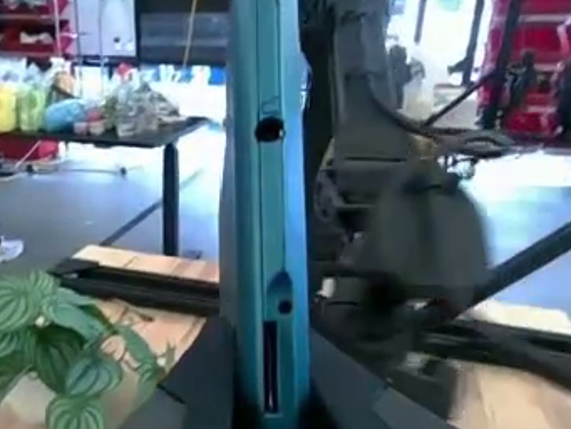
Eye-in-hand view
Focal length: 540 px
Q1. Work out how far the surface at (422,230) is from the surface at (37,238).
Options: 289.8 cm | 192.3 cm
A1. 289.8 cm

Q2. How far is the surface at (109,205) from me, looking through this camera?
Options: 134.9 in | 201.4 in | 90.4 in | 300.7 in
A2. 134.9 in

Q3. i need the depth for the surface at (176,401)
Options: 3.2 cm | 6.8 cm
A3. 6.8 cm

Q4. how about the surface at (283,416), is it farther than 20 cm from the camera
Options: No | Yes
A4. No

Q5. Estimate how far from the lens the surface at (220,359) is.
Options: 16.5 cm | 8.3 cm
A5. 8.3 cm

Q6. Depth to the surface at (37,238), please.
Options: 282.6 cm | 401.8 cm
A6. 282.6 cm

